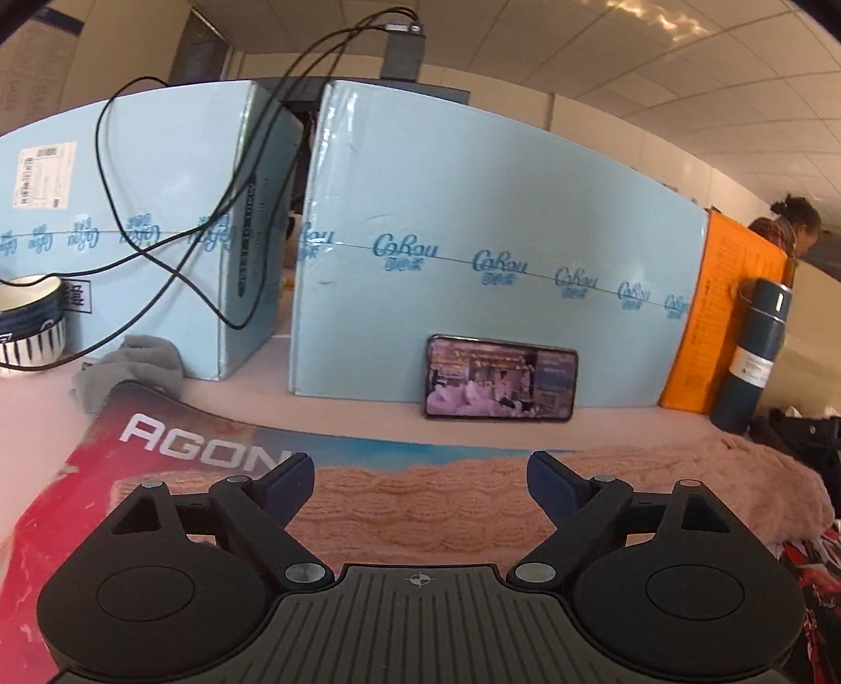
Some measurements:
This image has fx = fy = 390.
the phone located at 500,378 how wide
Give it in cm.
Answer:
7.4 centimeters wide.
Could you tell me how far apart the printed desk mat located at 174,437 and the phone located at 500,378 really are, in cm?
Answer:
I'd say 28.5 centimeters.
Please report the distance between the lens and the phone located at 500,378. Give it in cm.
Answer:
36.6 centimeters from the camera.
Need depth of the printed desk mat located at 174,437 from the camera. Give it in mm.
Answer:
Depth: 239 millimeters.
